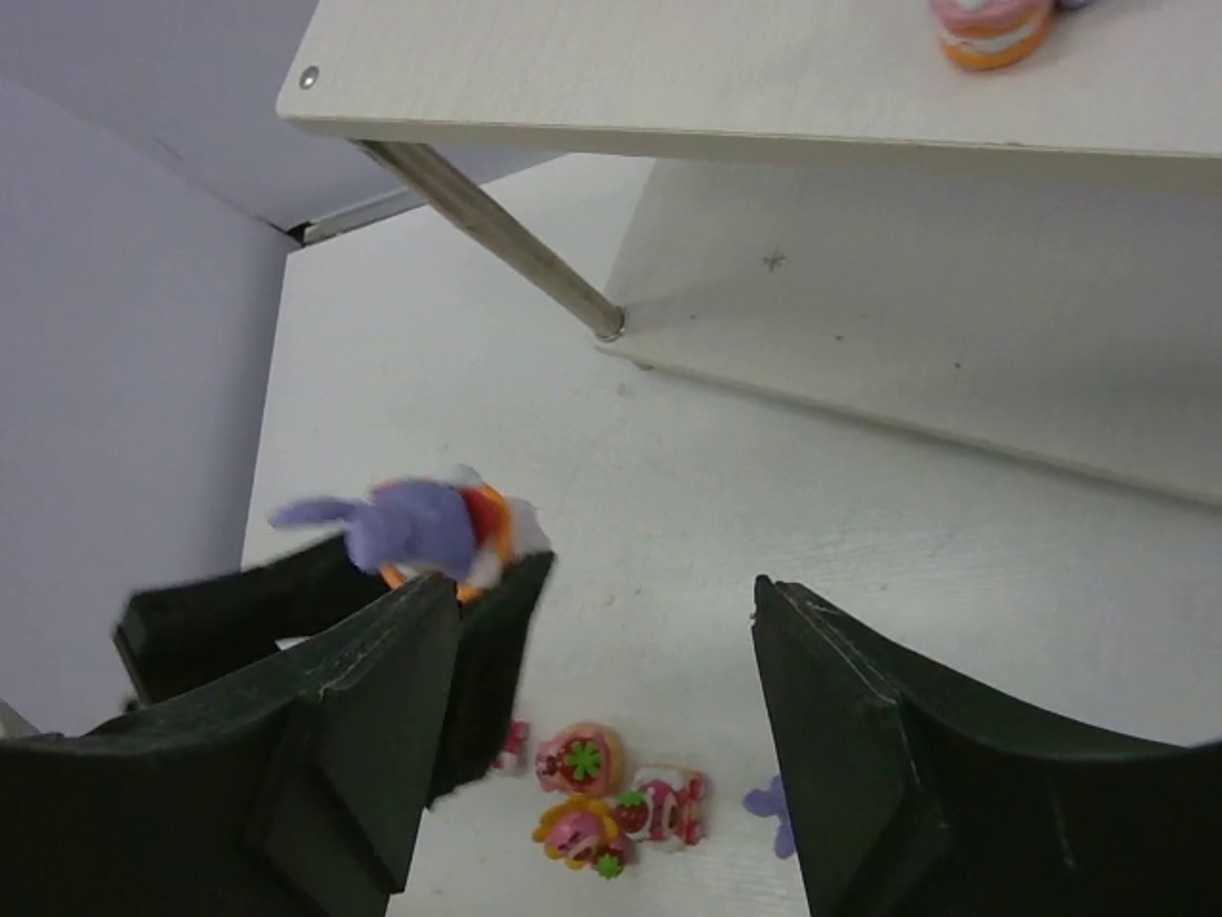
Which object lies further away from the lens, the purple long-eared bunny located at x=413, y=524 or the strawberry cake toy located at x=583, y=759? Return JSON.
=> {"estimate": "strawberry cake toy"}
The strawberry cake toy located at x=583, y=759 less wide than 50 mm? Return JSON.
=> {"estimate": false}
